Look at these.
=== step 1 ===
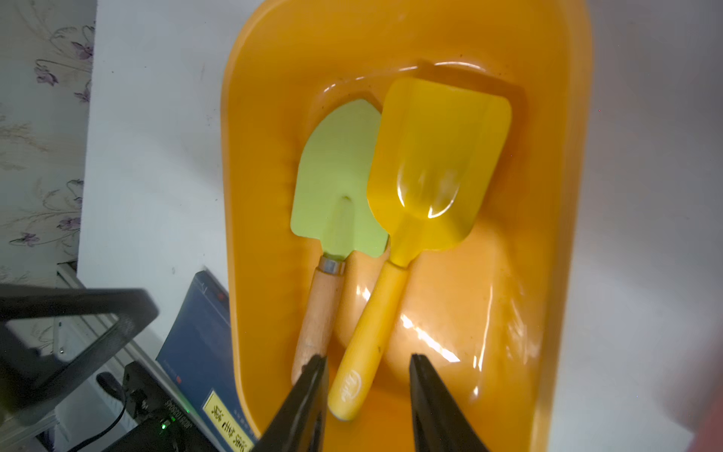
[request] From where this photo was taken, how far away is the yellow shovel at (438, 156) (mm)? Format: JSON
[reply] {"result_mm": 136}
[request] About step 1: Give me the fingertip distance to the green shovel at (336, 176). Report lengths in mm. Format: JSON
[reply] {"result_mm": 116}
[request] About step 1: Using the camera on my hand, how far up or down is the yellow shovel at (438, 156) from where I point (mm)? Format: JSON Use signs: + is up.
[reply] {"up_mm": 58}
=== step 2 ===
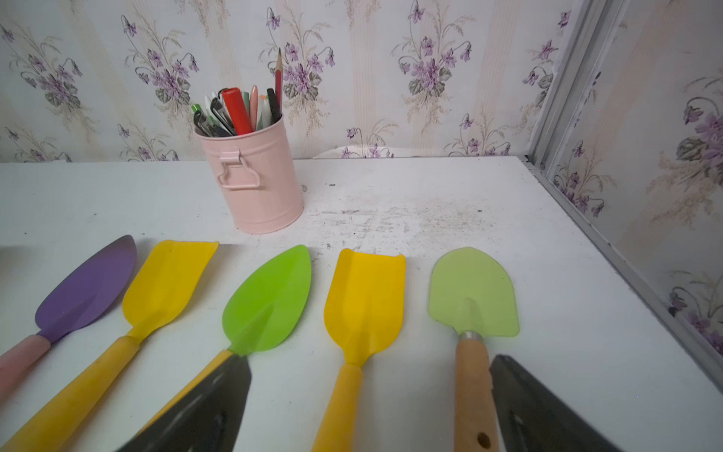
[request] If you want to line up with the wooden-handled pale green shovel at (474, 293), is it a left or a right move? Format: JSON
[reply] {"result": "right"}
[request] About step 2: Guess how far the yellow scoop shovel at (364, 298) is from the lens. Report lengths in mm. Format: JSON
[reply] {"result_mm": 229}
